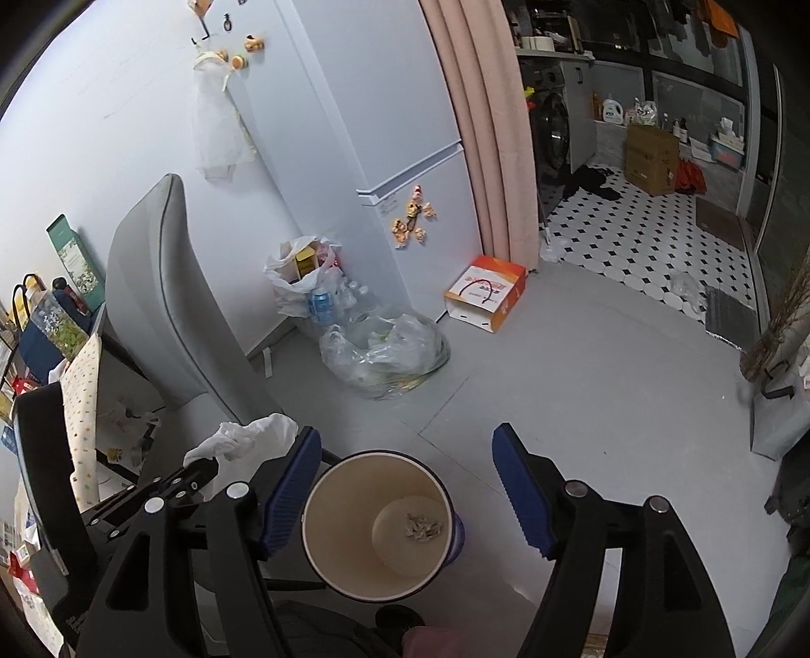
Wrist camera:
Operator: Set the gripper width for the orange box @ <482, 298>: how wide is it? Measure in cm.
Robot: 22.3
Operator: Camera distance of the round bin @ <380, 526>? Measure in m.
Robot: 0.594
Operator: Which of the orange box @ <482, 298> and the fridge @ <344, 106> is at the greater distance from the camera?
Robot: orange box
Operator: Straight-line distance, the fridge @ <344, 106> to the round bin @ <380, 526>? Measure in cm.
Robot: 95.0
